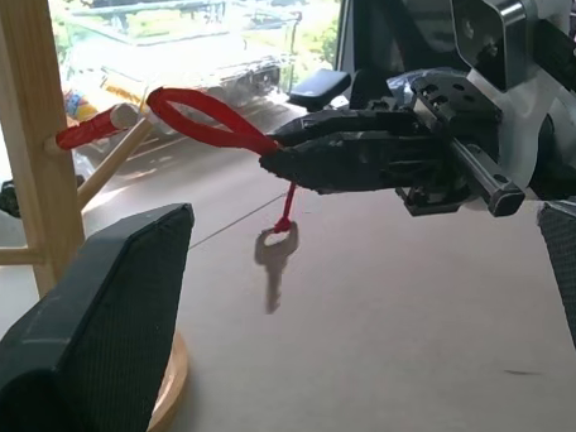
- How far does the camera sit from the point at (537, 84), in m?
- approx. 0.196 m
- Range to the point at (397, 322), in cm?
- approx. 39.6 cm
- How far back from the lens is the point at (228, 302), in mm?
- approx. 403 mm
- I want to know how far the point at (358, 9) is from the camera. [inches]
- approx. 36.1 in
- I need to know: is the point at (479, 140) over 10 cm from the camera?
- yes
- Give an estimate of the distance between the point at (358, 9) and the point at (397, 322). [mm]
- approx. 708 mm
